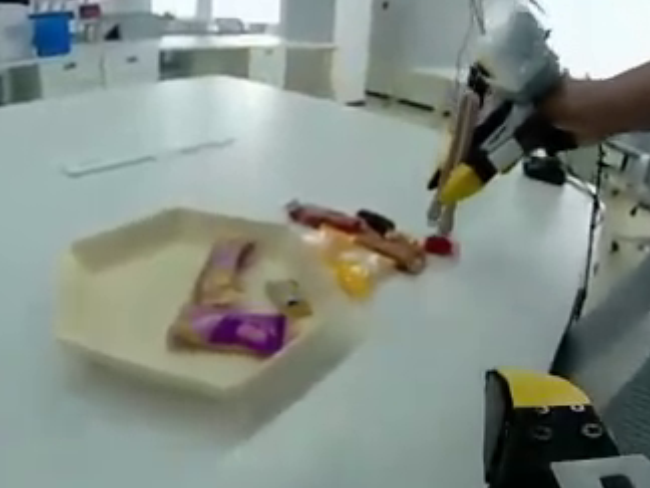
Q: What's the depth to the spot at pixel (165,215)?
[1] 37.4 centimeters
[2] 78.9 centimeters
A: [1] 37.4 centimeters
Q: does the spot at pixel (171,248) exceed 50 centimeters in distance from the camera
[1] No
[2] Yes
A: [1] No
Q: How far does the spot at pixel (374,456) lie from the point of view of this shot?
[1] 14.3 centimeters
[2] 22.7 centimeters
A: [2] 22.7 centimeters
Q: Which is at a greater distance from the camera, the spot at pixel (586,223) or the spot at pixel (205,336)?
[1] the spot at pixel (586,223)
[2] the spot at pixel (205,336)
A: [1] the spot at pixel (586,223)
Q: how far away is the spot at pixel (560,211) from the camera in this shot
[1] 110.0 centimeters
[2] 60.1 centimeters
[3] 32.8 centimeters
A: [2] 60.1 centimeters
